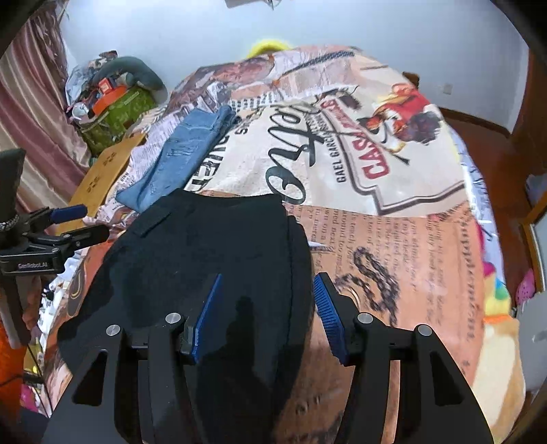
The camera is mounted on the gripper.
Question: What is the Euclidean distance between the spot at [311, 325] and the spot at [390, 176] in cm? A rough figure will do. Return JSON.
Answer: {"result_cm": 21}

Question: Depth reading at the spot at [311, 325] in cm? A rough figure will do. Return JSON.
Answer: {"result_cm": 16}

Question: Give the 3D distance separating the spot at [308, 174] and the spot at [157, 276]. Measure in cm. A rough figure will do. Return JSON.
Answer: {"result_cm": 22}

